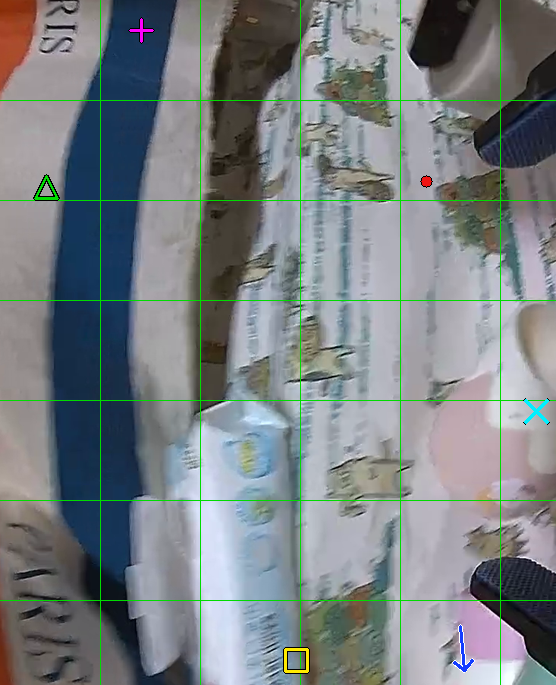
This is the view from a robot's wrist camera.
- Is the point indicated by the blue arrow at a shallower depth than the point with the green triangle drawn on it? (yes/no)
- yes
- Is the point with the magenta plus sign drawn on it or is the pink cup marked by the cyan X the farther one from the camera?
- the point with the magenta plus sign drawn on it
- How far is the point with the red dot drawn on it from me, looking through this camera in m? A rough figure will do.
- ~0.33 meters
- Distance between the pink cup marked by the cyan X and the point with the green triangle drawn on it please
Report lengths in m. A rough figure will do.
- ~0.34 meters
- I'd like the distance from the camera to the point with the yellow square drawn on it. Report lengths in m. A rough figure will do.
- ~0.20 meters
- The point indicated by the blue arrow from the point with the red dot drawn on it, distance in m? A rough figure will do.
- ~0.33 meters
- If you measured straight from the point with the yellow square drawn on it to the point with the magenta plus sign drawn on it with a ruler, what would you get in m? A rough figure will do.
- ~0.51 meters
